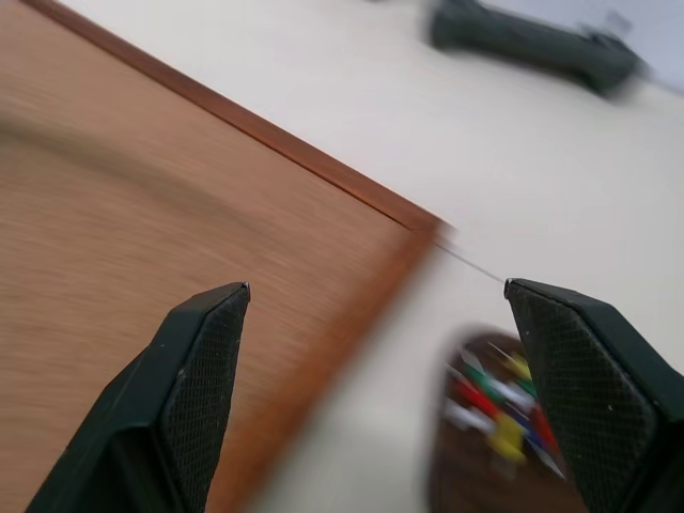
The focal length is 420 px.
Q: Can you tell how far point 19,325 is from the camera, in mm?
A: Roughly 153 mm from the viewpoint.
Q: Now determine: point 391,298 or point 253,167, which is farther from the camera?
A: The more distant is point 253,167.
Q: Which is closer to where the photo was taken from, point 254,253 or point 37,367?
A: The nearer one is point 37,367.
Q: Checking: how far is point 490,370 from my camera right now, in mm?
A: The depth is 176 mm.
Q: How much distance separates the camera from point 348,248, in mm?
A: Depth: 207 mm.
